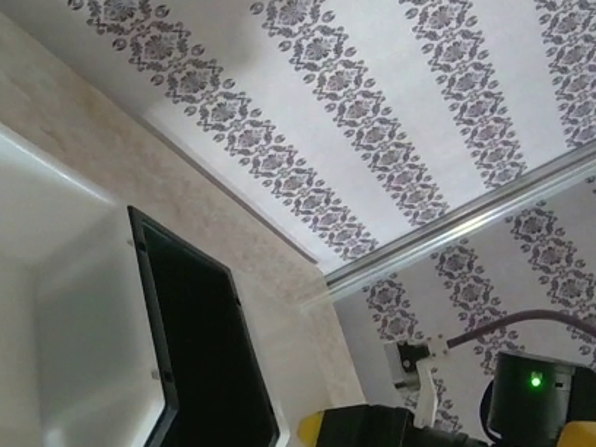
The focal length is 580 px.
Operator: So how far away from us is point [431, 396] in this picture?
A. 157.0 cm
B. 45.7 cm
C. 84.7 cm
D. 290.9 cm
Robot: B.
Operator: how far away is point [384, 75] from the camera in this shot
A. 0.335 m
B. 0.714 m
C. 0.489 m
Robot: B.
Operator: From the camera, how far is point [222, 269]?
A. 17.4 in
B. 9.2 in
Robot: A.
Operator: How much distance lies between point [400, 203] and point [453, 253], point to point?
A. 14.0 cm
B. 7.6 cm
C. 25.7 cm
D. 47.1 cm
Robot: A.
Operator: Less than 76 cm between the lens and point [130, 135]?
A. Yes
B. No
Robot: A.
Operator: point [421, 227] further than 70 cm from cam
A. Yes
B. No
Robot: A.
